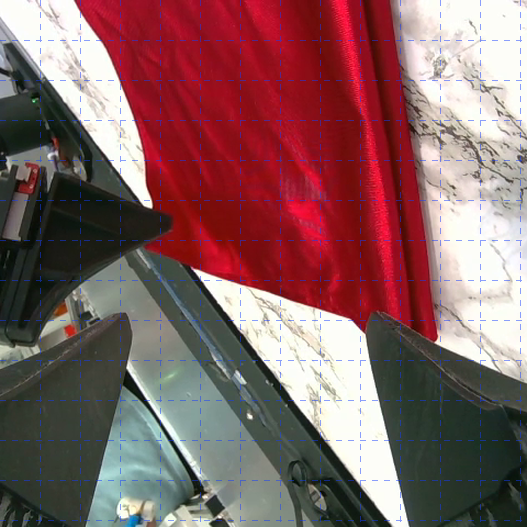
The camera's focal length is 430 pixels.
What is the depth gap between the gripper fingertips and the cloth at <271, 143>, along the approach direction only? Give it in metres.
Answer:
0.114
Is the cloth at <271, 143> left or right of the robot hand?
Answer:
right
